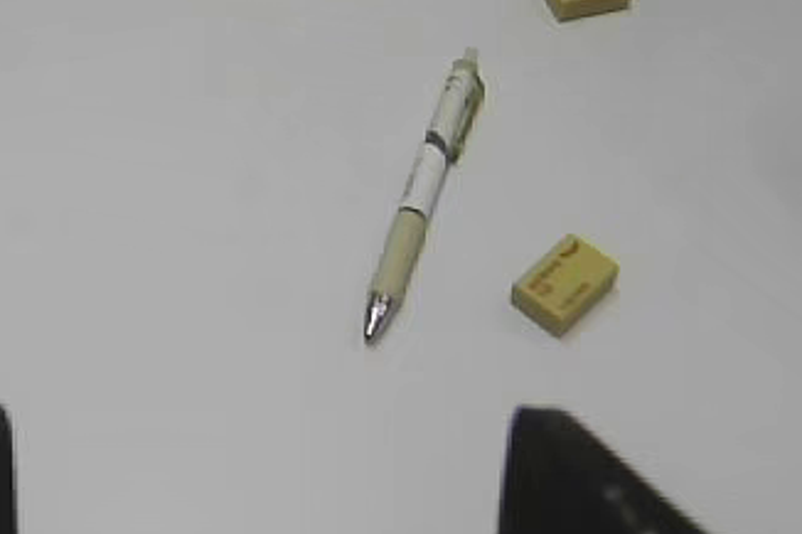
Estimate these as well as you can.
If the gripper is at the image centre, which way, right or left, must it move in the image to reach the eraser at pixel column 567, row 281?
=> right
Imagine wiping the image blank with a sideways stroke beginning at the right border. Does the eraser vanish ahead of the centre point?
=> yes
